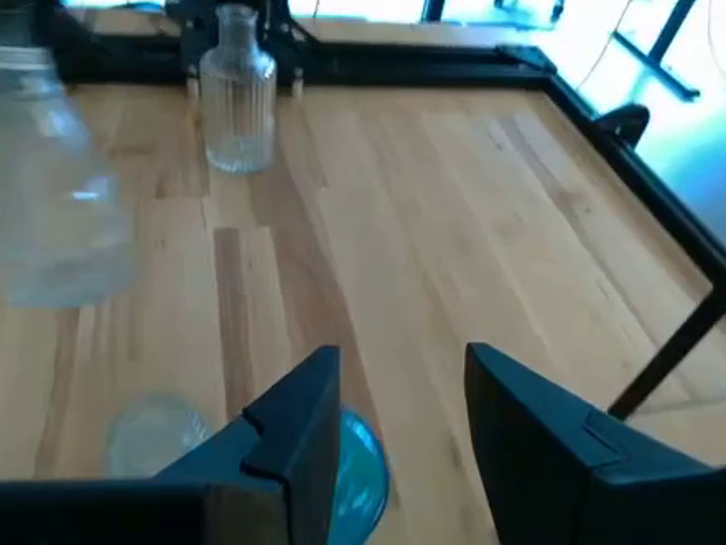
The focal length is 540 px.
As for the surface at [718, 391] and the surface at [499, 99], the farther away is the surface at [499, 99].
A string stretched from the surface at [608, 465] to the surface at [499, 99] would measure 630 mm.
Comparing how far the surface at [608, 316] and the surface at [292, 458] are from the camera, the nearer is the surface at [292, 458].
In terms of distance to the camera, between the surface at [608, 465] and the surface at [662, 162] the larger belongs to the surface at [662, 162].
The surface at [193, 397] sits 315 mm from the camera.
